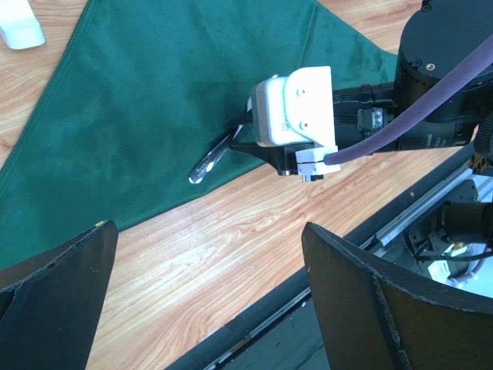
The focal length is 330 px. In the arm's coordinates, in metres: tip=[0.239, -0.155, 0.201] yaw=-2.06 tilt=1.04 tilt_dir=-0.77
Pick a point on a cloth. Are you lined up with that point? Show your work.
Cloth: pixel (166, 60)
Spot straight below the gripper: (128, 225)
Offset right in the picture ≈ 0.033 m
Offset up in the picture ≈ 0.172 m
Picture right, in the arm's axes = (cos(yaw), sin(yaw)) = (cos(-2.06), sin(-2.06)) = (-0.470, -0.883)
Picture up, in the arm's axes = (-sin(yaw), cos(yaw)) = (0.883, -0.470)
Move = offset right * picture right + offset up * picture up = 0.033 * (-0.470, -0.883) + 0.172 * (0.883, -0.470) = (0.136, -0.110) m
Target = tip + move = (0.239, -0.155) + (0.136, -0.110) = (0.375, -0.265) m
Length of the move = sqrt(0.136^2 + (-0.110)^2) = 0.175 m
Lined up (within 0.02 m)? 0.175 >= 0.02, so no
